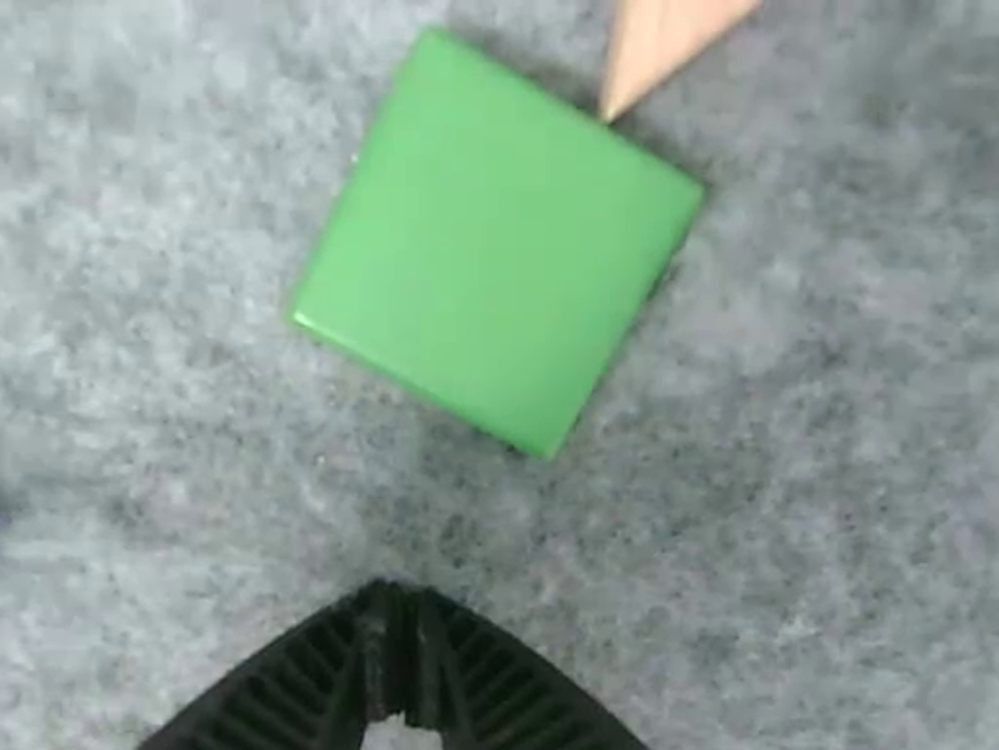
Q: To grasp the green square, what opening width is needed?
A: 34 mm
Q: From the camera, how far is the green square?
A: 96 mm
